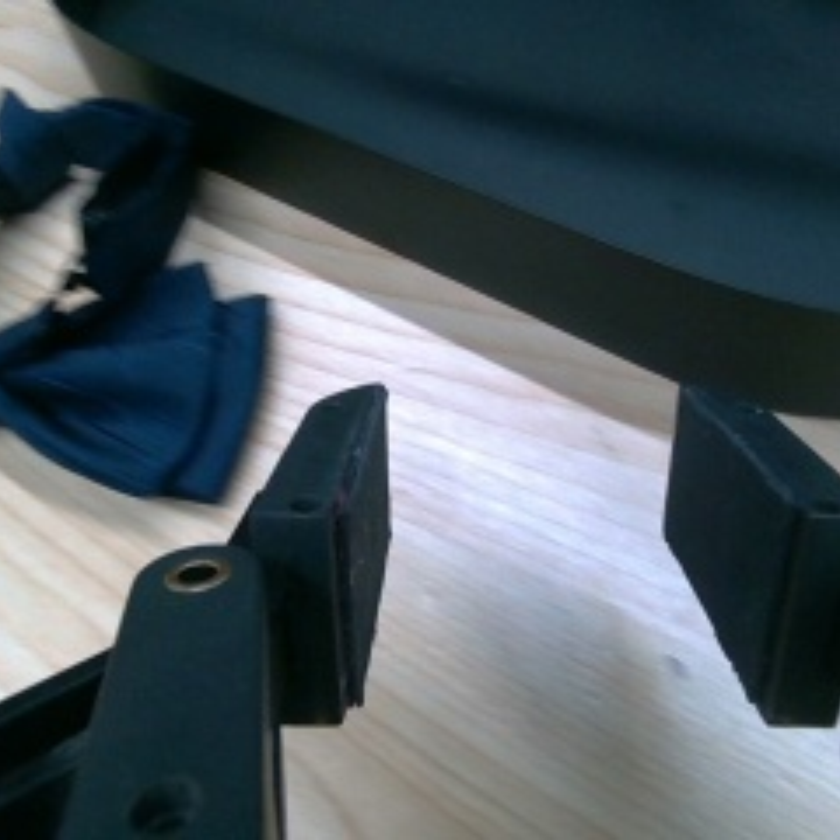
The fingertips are 1.1 in off the table.
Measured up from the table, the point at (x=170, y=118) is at 0.7 in.
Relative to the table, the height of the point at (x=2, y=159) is 0.6 in.
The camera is 5.0 in above the table.
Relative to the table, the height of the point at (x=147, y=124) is 0.7 in.
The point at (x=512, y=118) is 0.0 in above the table.
